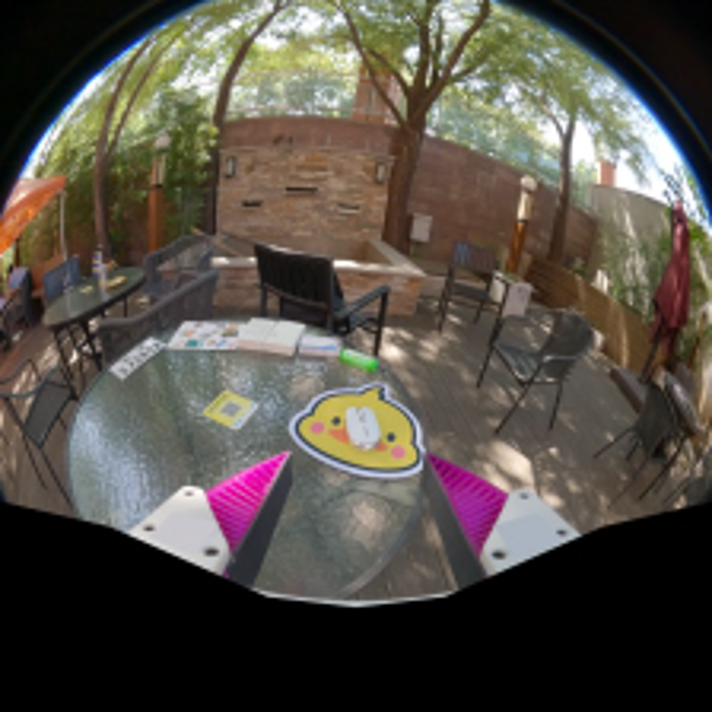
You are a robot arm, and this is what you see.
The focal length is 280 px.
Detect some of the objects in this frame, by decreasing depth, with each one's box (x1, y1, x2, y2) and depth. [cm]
1. lamp post: [505, 175, 537, 273], 339.6 cm
2. black metal chair: [439, 242, 499, 331], 254.8 cm
3. black metal chair: [143, 235, 213, 302], 179.3 cm
4. black metal chair: [477, 312, 594, 432], 138.8 cm
5. black metal chair: [254, 245, 391, 356], 117.0 cm
6. black metal chair: [99, 270, 219, 369], 91.4 cm
7. open book: [238, 318, 305, 356], 68.3 cm
8. yellow duck placemat: [289, 385, 426, 480], 46.4 cm

